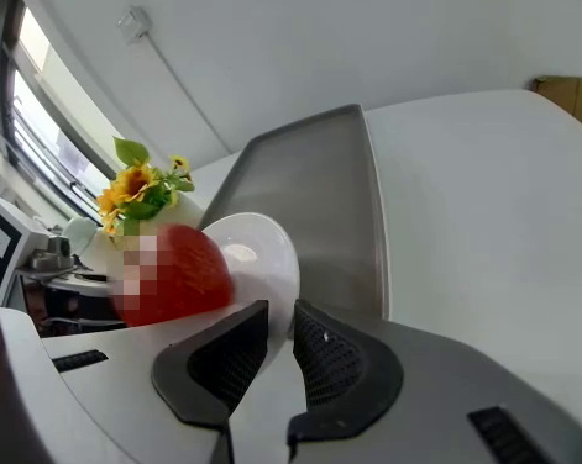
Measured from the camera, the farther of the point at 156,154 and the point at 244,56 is the point at 156,154.
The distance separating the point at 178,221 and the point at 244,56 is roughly 43.9 centimetres.
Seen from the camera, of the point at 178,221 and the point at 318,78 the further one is the point at 318,78.
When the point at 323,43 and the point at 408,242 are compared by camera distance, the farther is the point at 323,43.
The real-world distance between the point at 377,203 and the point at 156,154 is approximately 82.0 centimetres.
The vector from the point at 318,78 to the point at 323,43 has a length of 8.8 centimetres.
